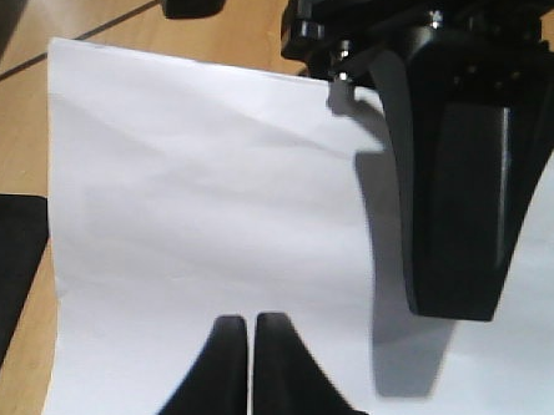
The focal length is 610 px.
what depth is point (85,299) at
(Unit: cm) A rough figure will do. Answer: Somewhere near 31 centimetres.
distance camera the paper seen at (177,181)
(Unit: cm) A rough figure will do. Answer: Its depth is about 29 centimetres.
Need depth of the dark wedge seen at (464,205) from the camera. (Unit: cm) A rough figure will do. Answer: The camera is 17 centimetres from the dark wedge seen at (464,205).
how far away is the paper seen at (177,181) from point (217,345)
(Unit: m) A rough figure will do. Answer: About 0.20 metres apart.
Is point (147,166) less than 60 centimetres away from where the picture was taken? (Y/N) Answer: Y.
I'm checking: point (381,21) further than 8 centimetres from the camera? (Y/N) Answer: Y.
